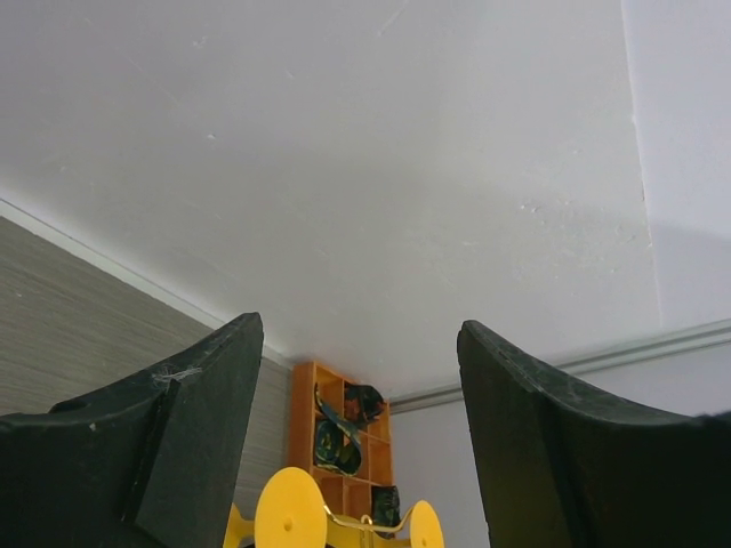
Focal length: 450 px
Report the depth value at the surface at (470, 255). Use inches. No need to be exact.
23 in
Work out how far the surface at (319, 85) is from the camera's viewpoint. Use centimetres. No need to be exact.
38 cm
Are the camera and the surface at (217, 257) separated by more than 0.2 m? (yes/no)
yes
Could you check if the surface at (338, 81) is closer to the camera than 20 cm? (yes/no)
no
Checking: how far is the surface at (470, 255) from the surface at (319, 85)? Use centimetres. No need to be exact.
29 cm
